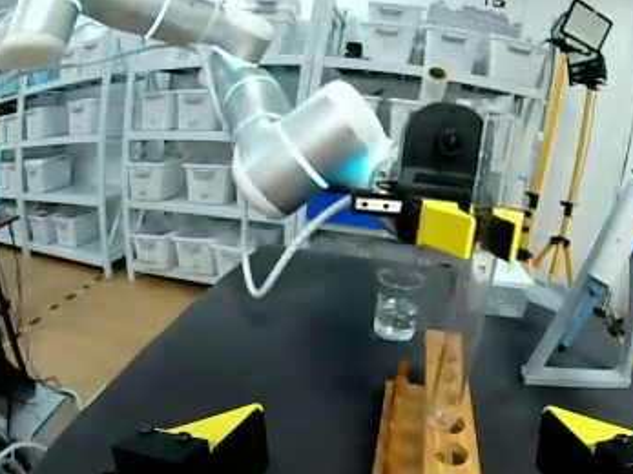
closest between the spot at [387, 361] and the spot at [194, 288]:
the spot at [387, 361]
farther target (the spot at [163, 123], the spot at [261, 265]):
the spot at [163, 123]
foreground pick, the spot at [146, 225] vs the spot at [188, 181]:
the spot at [188, 181]
distance from camera to the spot at [354, 394]:
0.39 m
distance the spot at [188, 181] to the spot at [387, 361]:
1.98 m
